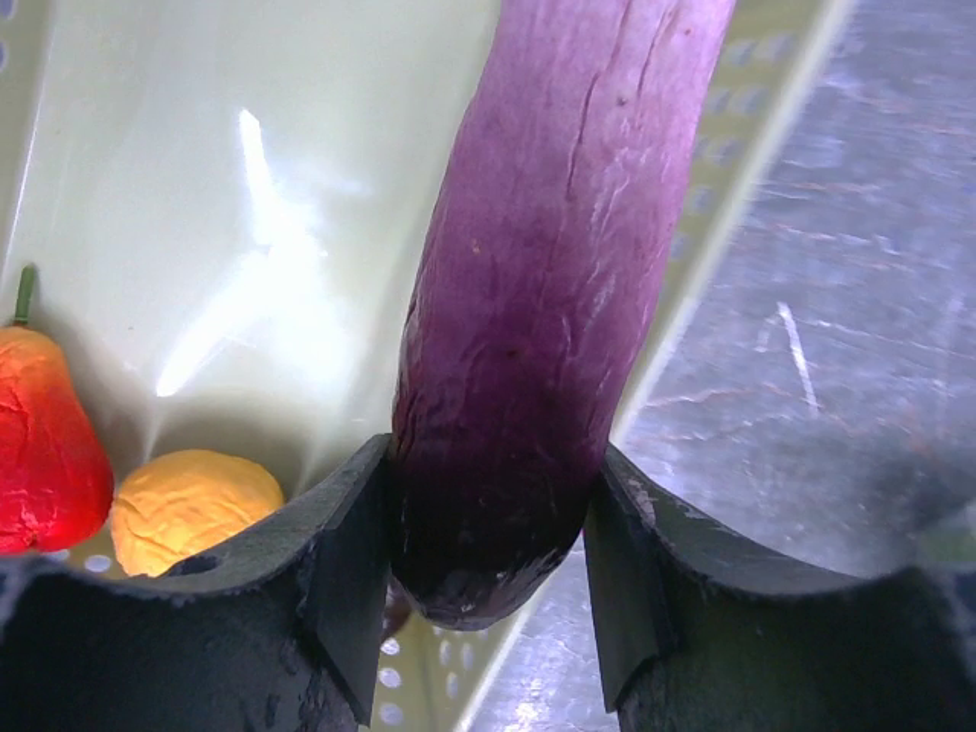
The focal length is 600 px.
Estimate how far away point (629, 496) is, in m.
0.10
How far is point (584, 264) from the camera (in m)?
0.10
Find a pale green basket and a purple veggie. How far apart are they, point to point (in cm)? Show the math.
Pale green basket: pixel (435, 671), depth ≈ 22.5 cm
Purple veggie: pixel (557, 212), depth ≈ 9.3 cm
Difference in the image plane ≈ 14.4 cm
Depth difference = 22.5 - 9.3 = 13.2 cm
Straight-line distance = √(difference in the image plane² + depth difference²) = √(14.4² + 13.2²) = 19.5 cm
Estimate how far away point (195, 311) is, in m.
0.22
